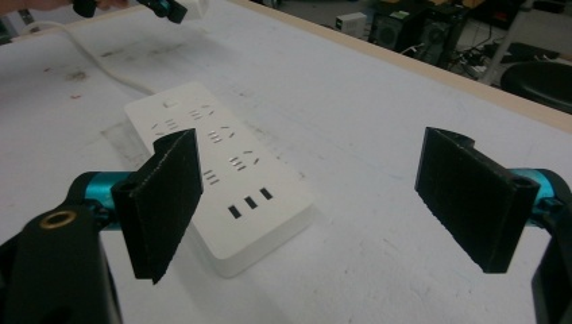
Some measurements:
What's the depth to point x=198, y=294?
That's 7.9 in.

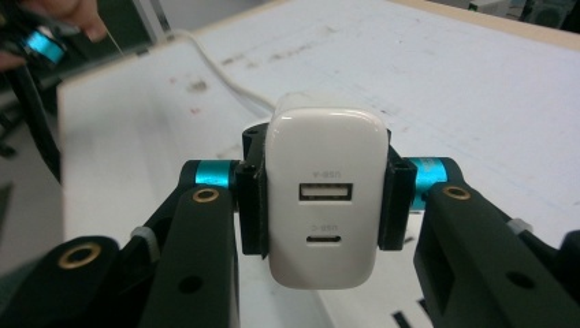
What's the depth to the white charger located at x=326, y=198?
That's 3.2 in.

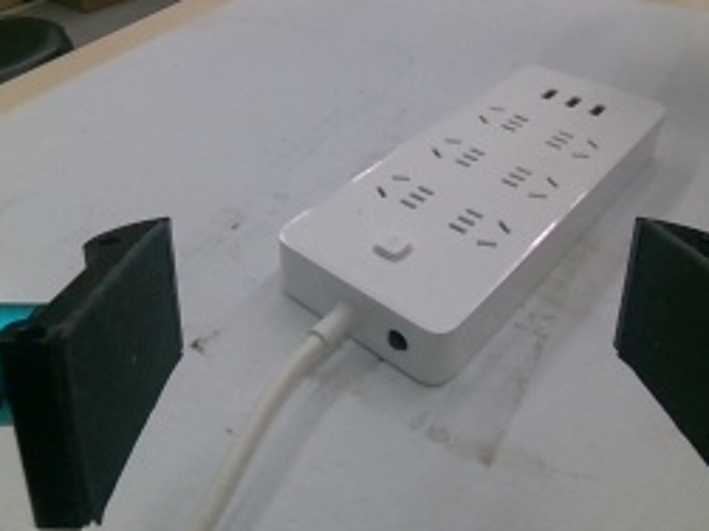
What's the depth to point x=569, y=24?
That's 19.3 in.

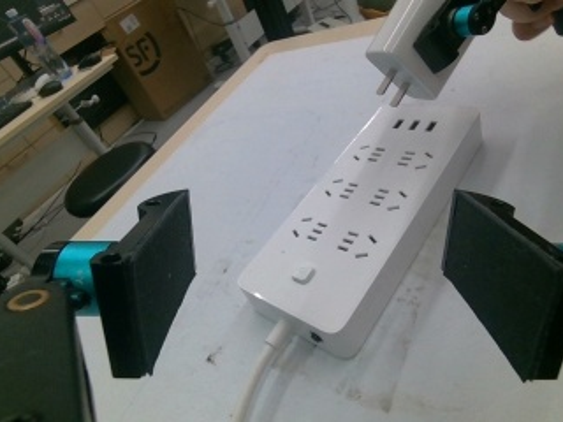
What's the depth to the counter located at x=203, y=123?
That's 21.5 in.

